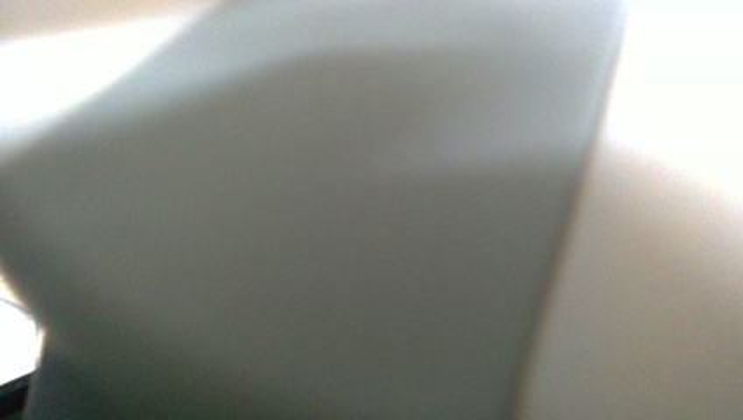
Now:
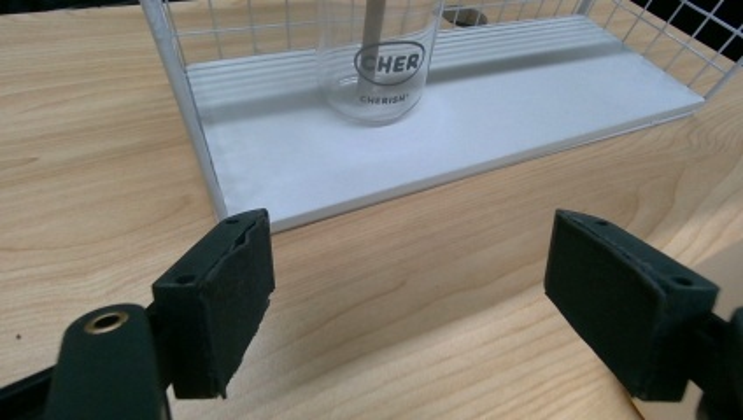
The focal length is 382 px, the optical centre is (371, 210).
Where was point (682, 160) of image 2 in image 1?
out of view
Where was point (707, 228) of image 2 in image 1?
out of view
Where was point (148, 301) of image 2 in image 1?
out of view
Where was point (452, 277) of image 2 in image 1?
out of view
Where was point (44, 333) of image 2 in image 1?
out of view
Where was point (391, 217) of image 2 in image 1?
out of view
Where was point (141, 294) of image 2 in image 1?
out of view
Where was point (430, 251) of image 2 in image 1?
out of view
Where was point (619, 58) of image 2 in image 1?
out of view
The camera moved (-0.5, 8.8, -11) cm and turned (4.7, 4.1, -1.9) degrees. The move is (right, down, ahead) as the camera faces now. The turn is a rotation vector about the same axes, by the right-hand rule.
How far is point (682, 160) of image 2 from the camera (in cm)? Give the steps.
Match in image 1: out of view, so can't triangulate
Estimated depth ≈ 29.3 cm
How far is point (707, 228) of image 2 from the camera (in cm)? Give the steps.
Match in image 1: out of view, so can't triangulate
Estimated depth ≈ 25.1 cm
